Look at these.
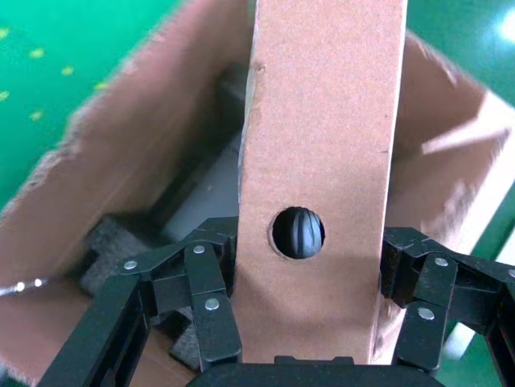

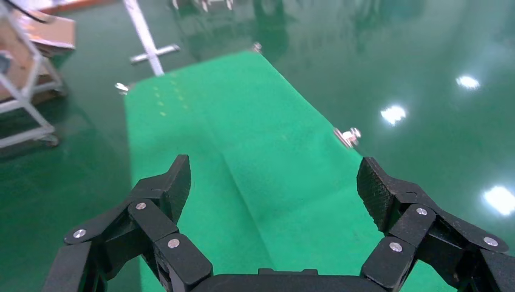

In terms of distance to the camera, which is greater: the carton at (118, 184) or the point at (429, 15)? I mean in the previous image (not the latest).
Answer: point at (429, 15)
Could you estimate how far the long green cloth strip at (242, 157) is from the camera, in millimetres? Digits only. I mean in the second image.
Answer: 740
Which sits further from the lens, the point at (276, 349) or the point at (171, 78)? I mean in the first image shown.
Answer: point at (171, 78)
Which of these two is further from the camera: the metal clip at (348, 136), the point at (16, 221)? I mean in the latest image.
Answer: point at (16, 221)
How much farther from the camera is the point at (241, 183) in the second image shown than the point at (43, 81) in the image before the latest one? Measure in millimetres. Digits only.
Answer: 190
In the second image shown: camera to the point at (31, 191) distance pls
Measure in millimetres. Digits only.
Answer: 1517
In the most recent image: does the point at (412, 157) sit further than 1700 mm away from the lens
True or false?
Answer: False
